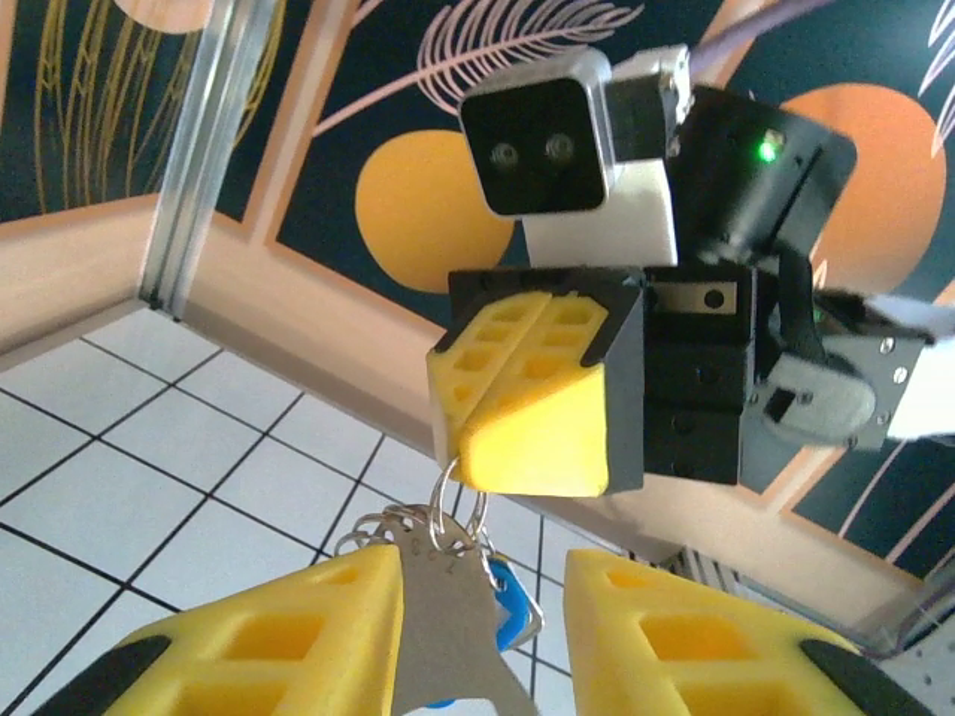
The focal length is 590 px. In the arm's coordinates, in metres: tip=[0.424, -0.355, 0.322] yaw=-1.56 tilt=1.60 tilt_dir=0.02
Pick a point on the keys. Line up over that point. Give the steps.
Keys: pixel (448, 618)
Where the gripper would land: below the picture
Offset right in the picture: about 0.008 m
Offset up in the picture: about 0.023 m
Picture right, in the arm's axes = (cos(yaw), sin(yaw)) = (cos(-1.56), sin(-1.56)) = (0.011, -1.000)
Picture up, in the arm's axes = (-sin(yaw), cos(yaw)) = (1.000, 0.011)
Move = offset right * picture right + offset up * picture up = 0.008 * (0.011, -1.000) + 0.023 * (1.000, 0.011) = (0.023, -0.008) m
Target = tip + move = (0.424, -0.355) + (0.023, -0.008) = (0.447, -0.363) m
Distance to move = sqrt(0.023^2 + (-0.008)^2) = 0.024 m
Lined up to begin with (within 0.02 m)? 0.024 >= 0.02, so no
